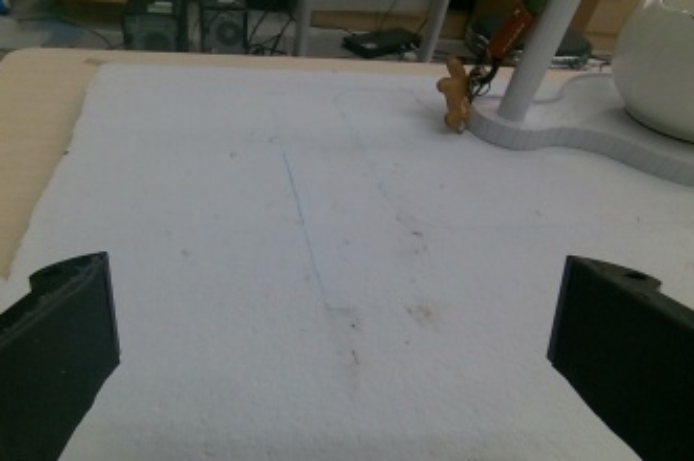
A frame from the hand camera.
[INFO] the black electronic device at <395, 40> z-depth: 225 cm
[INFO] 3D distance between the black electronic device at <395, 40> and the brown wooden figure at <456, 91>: 217 cm
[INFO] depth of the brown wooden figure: 33 cm
